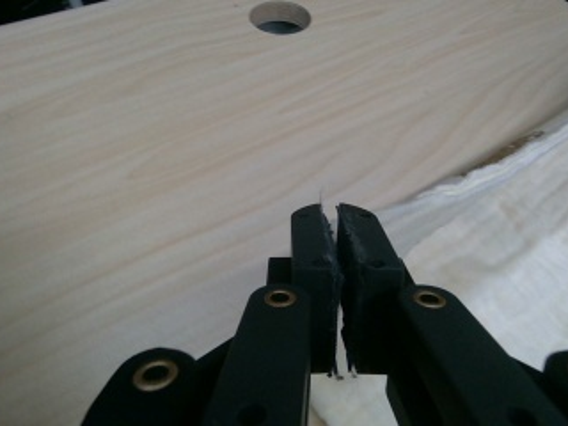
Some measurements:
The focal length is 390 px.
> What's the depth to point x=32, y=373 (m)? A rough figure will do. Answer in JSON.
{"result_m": 0.16}
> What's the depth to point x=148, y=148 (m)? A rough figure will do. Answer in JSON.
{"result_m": 0.23}
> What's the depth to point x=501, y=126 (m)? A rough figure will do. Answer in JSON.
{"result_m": 0.25}
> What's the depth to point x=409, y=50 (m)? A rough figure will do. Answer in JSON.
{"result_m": 0.29}
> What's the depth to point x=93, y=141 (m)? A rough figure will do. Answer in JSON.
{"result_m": 0.23}
